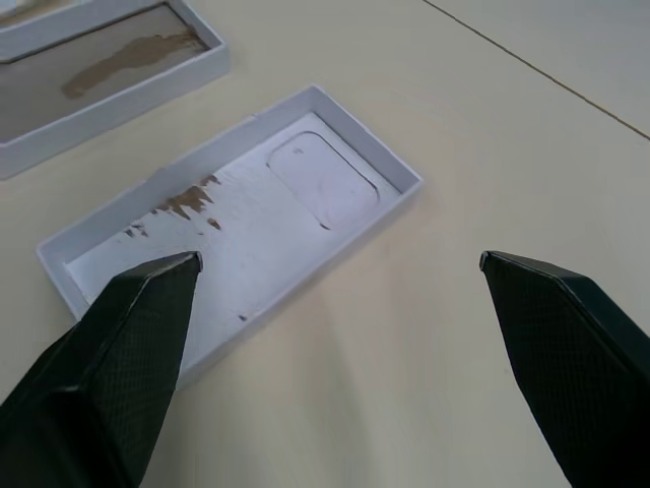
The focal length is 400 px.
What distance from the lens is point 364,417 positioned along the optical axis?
18.9 cm

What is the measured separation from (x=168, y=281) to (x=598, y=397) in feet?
0.261

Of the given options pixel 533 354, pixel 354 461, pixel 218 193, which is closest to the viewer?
pixel 533 354

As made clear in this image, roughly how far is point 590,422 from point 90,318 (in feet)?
0.272

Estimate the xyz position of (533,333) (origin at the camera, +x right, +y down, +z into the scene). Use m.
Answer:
(0.043, 0.018, 0.079)

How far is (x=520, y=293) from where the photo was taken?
0.278 ft

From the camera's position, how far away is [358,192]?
0.252 meters

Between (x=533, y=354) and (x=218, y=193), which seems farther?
(x=218, y=193)

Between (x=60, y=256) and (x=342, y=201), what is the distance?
0.161 m

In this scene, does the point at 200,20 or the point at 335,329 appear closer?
the point at 335,329

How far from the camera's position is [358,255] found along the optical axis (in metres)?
0.231

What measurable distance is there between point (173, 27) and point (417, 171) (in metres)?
0.217

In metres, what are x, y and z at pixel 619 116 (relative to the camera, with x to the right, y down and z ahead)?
(0.218, -0.092, 0.288)

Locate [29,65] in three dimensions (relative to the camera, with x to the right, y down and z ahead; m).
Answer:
(-0.212, -0.130, 0.290)

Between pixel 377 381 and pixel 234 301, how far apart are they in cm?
8.4

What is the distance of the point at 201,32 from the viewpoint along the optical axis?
11.52 inches

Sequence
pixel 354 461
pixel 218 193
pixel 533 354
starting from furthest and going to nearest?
pixel 218 193
pixel 354 461
pixel 533 354

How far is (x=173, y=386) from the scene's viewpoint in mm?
82

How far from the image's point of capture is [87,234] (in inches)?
8.62

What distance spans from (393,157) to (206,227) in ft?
0.393

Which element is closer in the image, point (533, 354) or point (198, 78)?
point (533, 354)

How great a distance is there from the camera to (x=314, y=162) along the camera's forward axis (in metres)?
0.261

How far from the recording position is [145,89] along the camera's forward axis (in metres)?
0.267
